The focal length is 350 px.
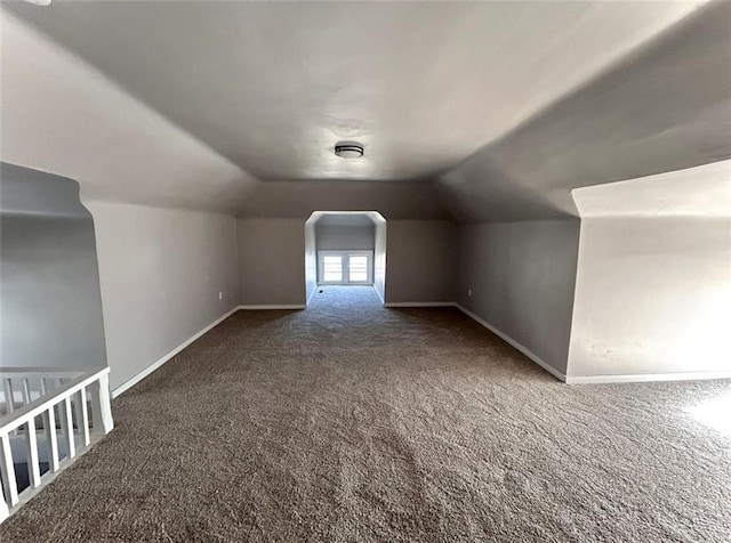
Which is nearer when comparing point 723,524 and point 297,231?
point 723,524

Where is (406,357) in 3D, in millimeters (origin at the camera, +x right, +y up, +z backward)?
(444, -944, -3787)

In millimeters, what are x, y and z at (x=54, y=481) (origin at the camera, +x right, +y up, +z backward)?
(-1731, -1172, -1923)

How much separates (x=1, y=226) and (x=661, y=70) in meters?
4.51

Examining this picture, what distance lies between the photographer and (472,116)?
208cm

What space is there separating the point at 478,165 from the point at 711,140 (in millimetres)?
1791

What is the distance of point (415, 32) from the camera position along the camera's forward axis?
121 cm

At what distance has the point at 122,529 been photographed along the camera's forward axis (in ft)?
5.36

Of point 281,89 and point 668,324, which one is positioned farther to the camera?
point 668,324

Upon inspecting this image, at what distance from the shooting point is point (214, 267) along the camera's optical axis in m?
4.87

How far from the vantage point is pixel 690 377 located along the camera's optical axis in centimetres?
326

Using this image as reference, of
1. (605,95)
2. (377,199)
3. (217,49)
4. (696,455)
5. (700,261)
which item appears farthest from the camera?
(377,199)

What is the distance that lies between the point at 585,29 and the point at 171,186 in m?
3.23

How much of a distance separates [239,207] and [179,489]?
4.04 meters

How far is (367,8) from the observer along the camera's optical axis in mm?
1076

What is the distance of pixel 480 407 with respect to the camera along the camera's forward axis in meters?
2.75

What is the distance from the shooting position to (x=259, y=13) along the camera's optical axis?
109 centimetres

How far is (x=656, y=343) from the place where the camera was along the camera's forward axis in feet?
10.5

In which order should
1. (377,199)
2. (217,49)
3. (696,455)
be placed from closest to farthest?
(217,49) → (696,455) → (377,199)

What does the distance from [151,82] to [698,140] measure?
2596 millimetres

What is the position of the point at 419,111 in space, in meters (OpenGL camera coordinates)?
(0.31, 0.92, -1.99)

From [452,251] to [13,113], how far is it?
5558 millimetres
